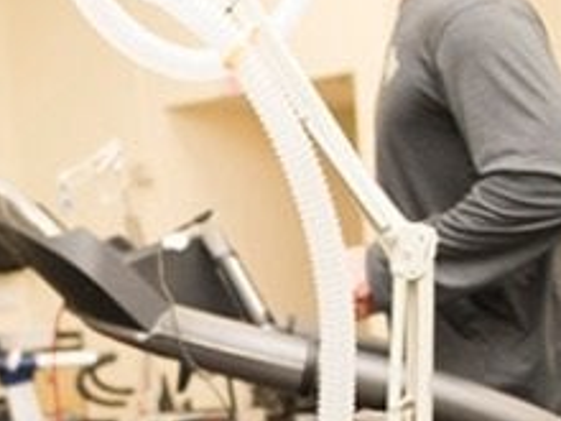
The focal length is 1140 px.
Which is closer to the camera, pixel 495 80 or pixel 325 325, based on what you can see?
pixel 325 325

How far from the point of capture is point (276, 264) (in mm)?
5986

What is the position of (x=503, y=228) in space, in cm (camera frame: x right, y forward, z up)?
(28, 149, -2)

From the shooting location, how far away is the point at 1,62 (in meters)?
6.14

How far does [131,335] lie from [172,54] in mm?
408

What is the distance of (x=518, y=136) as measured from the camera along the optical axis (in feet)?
4.96

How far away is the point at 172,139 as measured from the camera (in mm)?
5608

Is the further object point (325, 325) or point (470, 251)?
point (470, 251)

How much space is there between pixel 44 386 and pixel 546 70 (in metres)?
4.11

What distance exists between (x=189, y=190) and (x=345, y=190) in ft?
14.6

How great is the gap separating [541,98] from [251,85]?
53cm

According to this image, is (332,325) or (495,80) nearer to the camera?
(332,325)

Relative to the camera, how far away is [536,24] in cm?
160

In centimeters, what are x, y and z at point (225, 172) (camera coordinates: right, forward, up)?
(-28, 586, 19)

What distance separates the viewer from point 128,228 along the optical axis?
376 centimetres

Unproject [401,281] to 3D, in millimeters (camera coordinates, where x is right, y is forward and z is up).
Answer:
(120, 1156, -72)

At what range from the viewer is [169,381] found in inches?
133

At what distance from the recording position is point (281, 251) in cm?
606

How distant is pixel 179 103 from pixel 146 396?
8.02ft

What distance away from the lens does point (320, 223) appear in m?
1.13

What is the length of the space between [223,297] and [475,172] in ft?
1.75
